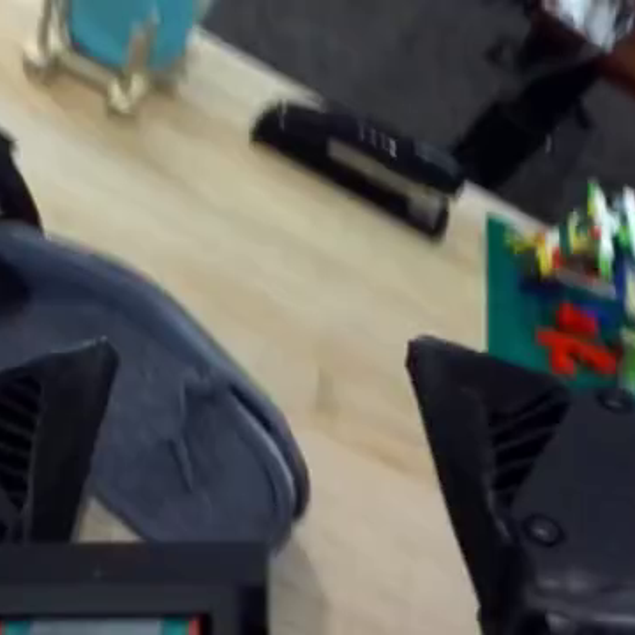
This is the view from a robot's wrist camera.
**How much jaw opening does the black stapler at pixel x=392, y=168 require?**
56 mm

